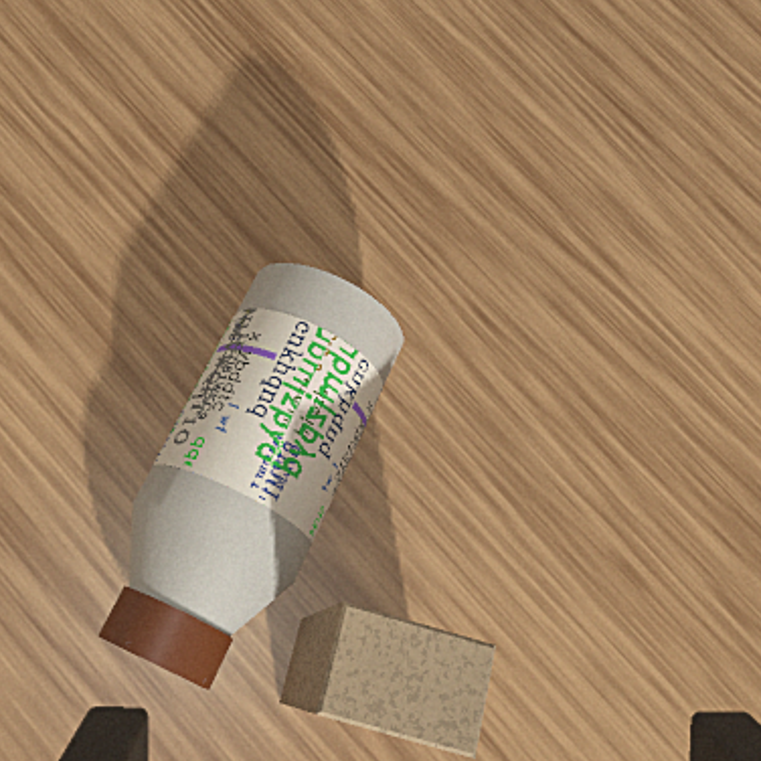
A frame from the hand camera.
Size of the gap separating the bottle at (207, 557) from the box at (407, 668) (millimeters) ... 9
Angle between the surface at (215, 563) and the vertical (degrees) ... 63
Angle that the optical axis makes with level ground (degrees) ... 68
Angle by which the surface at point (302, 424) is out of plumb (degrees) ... 72
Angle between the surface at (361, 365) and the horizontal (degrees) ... 39
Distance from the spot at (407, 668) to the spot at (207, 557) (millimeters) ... 53
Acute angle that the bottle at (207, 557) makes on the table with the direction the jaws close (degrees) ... 66
